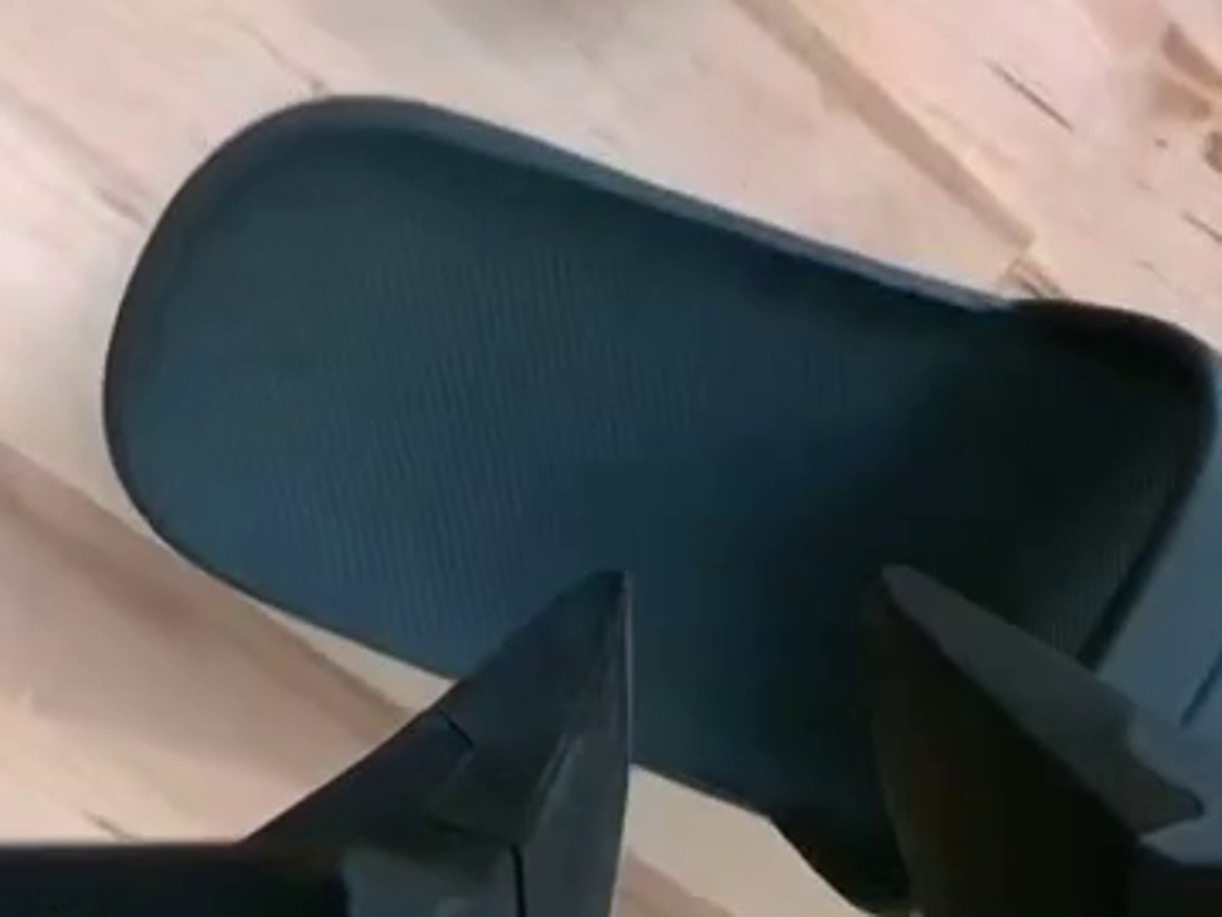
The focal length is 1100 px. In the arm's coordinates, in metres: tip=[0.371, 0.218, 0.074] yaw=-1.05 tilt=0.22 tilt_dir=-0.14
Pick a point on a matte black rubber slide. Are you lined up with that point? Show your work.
Matte black rubber slide: at (497, 375)
Going straight down, the gripper lands at: (667, 456)
Gap right in the picture ≈ -0.027 m
Gap up in the picture ≈ 0.013 m
Picture right, in the arm's axes = (cos(yaw), sin(yaw)) = (cos(-1.05), sin(-1.05)) = (0.498, -0.867)
Picture up, in the arm's axes = (-sin(yaw), cos(yaw)) = (0.867, 0.498)
Move = gap right × picture right + gap up × picture up = -0.027 × (0.498, -0.867) + 0.013 × (0.867, 0.498) = (-0.002, 0.030) m
Target = tip + move = (0.371, 0.218) + (-0.002, 0.030) = (0.369, 0.248) m
Distance to move = √((-0.002)² + 0.030²) = 0.030 m
Lined up (within 0.02 m)? 0.030 ≥ 0.02, so no
